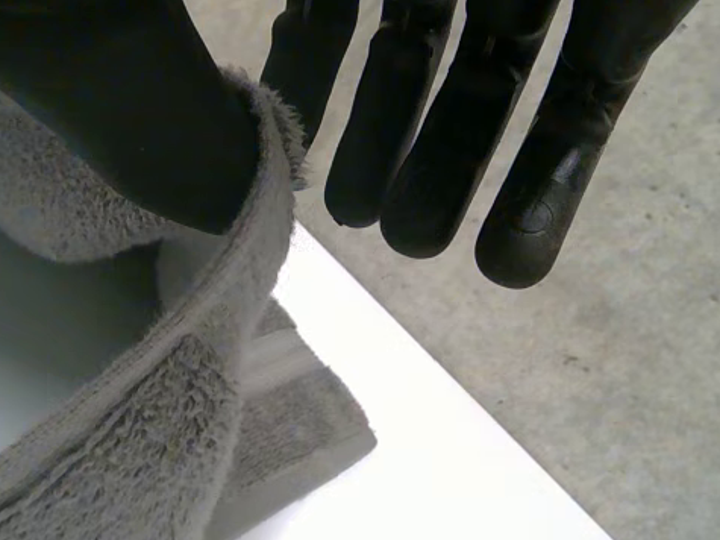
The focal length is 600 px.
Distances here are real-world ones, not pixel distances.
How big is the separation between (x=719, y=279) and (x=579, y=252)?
0.129m

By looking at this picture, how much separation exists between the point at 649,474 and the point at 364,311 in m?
0.341

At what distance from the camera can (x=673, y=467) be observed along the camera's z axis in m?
0.623

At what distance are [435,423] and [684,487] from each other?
0.285 metres

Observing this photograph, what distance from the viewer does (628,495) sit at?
0.639 metres

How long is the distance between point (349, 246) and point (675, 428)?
390 mm

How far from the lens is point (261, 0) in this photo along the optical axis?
2.264 ft

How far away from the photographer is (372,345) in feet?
1.925

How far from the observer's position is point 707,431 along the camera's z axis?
60.9cm

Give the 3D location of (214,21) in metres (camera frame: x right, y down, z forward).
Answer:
(-0.176, -0.299, 0.712)

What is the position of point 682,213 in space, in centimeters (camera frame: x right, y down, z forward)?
(31.2, -5.5, 59.0)

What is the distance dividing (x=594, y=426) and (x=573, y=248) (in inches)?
7.54

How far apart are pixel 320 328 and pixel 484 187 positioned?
0.244m

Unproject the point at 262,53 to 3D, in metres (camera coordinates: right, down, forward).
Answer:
(-0.115, -0.254, 0.698)

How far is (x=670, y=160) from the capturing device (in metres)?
0.587

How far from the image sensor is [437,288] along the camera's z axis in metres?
0.672

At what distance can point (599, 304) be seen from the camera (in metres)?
0.623

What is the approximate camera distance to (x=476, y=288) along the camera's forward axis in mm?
659
